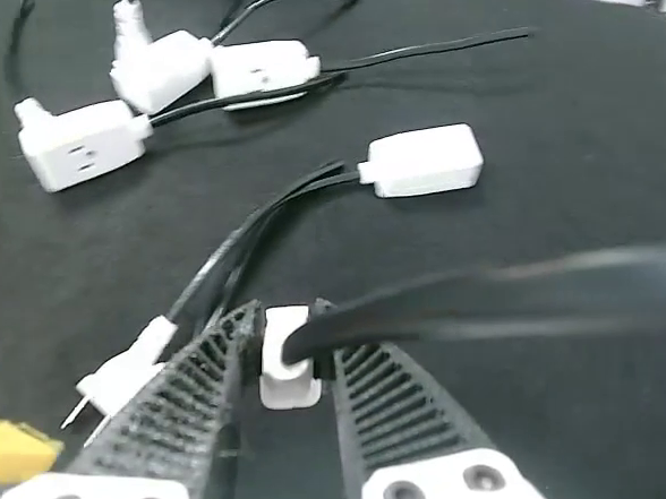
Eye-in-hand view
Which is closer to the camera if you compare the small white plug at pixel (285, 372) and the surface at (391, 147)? the small white plug at pixel (285, 372)
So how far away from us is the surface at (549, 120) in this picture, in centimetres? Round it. about 30 centimetres
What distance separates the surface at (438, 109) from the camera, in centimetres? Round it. about 30 centimetres
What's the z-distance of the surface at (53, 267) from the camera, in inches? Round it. about 9 inches
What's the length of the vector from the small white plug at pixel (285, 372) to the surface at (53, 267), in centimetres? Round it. about 17 centimetres
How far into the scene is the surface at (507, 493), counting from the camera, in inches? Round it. about 3 inches
